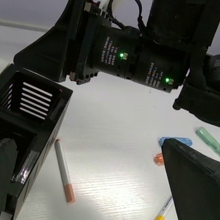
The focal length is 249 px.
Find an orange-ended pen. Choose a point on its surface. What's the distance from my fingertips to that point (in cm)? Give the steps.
Where the fingertips would meet: at (88, 142), depth: about 14.9 cm
Orange-ended pen: at (63, 171), depth: about 43.8 cm
Forward = object depth - fingertip depth = 43.8 - 14.9 = 28.9 cm
Right of the fingertips: about -5.5 cm
Down from the fingertips: about 8.2 cm
Straight-line distance = sqrt(forward^2 + right^2 + down^2) = sqrt(28.9^2 + (-5.5)^2 + 8.2^2) = 30.5 cm
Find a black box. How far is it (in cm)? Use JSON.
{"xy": [30, 125], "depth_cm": 32.7}
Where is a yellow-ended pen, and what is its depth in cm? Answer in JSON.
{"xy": [163, 214], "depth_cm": 44.7}
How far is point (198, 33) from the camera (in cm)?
24.2
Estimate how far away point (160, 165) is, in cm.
52.2
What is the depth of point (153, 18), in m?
0.247
